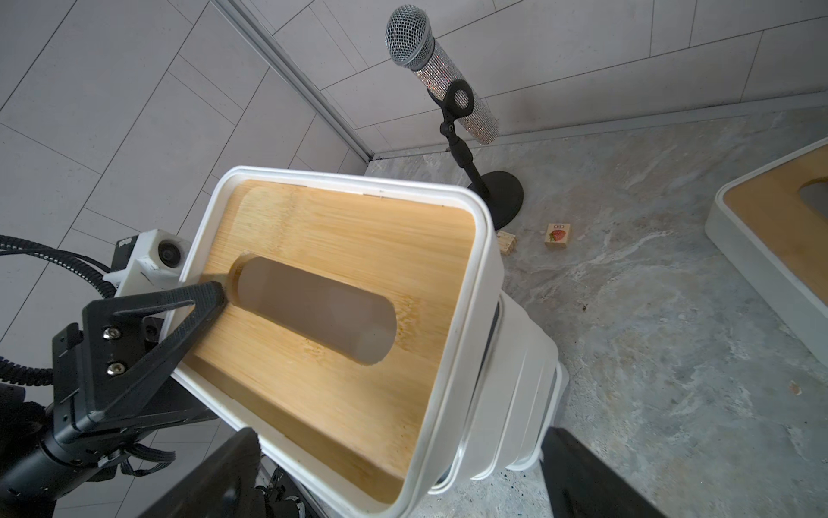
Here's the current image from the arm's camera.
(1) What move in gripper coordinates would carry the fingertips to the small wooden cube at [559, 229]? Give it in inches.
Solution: right: 9.2; down: 1.9; forward: 14.0
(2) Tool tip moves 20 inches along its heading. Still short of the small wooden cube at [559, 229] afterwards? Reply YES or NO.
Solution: NO
